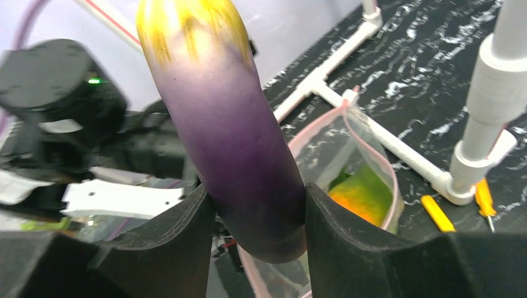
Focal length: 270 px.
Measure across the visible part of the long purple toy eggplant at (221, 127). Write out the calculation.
Real size ~ 3.4 cm
Endpoints: (182, 143), (271, 109)
Size in the image = sqrt((271 - 182)**2 + (143 - 109)**2) = 95 px
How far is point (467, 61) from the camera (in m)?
0.485
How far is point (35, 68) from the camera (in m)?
0.164
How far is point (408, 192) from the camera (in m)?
0.444
